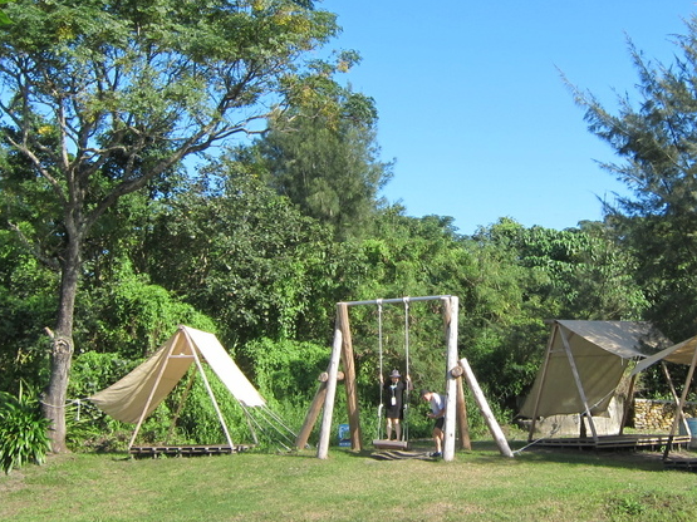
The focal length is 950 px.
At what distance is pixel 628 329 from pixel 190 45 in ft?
30.3

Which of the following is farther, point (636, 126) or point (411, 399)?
point (411, 399)

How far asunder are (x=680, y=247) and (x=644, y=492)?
682cm

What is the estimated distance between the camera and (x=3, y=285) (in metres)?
19.8

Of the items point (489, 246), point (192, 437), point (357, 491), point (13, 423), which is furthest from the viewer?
point (489, 246)

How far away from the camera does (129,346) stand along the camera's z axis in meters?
20.2

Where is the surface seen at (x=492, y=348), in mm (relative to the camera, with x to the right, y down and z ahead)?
(3623, 2192, 23687)

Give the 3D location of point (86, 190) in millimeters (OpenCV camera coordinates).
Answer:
(-4484, -1227, 16950)

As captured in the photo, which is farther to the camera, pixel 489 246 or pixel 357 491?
pixel 489 246

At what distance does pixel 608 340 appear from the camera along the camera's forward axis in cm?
1648

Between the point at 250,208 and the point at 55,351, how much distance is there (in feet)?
22.9

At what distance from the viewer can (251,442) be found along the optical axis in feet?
55.8

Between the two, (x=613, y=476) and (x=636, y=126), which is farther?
(x=636, y=126)

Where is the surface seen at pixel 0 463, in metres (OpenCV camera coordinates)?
(-5.06, 2.97, 14.65)

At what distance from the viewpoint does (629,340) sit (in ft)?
55.1

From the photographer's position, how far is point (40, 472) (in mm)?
14491

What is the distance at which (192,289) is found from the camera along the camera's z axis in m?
22.3

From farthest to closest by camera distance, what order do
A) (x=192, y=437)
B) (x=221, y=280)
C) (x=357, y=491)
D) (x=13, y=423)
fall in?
(x=221, y=280) → (x=192, y=437) → (x=13, y=423) → (x=357, y=491)

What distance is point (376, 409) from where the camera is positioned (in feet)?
66.2

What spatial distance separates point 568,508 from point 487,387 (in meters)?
13.1

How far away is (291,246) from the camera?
2361 centimetres

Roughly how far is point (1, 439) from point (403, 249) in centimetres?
1354

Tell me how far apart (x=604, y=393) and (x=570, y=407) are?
72 centimetres
